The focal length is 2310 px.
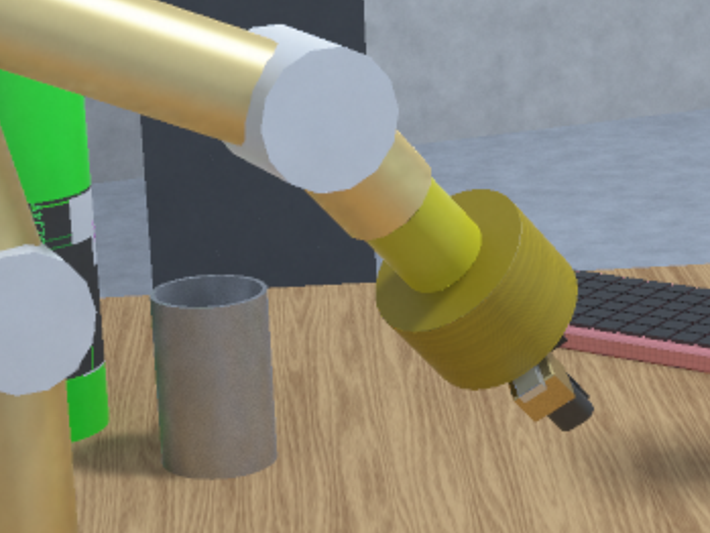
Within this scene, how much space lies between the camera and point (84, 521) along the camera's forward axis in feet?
4.27

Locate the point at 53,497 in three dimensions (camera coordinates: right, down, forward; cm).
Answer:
(-13.9, 10.6, 106.2)

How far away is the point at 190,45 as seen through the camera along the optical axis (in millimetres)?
1012

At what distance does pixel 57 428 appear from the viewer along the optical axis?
41.66 inches

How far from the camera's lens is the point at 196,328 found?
4.371 feet

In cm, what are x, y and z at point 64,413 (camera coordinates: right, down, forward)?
(-13.4, 6.8, 106.4)

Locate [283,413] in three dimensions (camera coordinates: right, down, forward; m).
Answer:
(-0.045, 0.093, 1.463)

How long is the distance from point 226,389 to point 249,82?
0.36m

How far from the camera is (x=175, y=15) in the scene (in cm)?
101.8

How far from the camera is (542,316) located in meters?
1.11

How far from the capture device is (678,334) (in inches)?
60.14

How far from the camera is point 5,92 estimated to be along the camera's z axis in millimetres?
1361

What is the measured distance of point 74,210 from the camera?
4.593 ft
